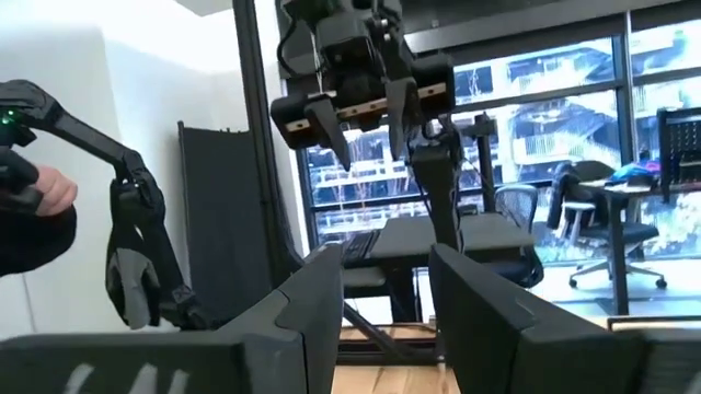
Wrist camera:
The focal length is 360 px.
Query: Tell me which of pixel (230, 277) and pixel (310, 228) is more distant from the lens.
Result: pixel (310, 228)
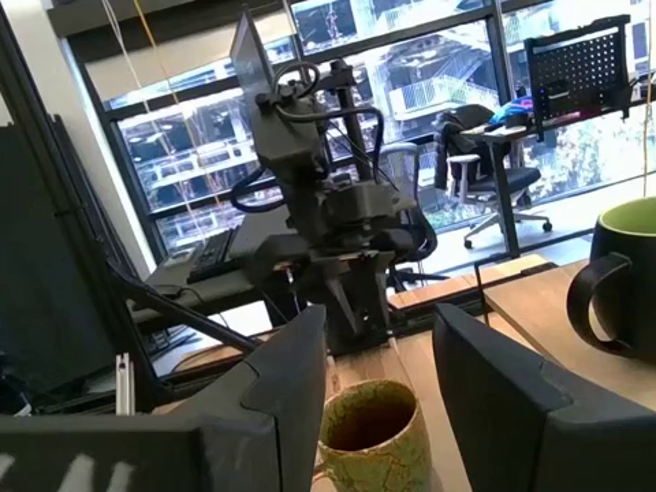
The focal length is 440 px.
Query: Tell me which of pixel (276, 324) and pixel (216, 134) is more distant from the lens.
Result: pixel (216, 134)
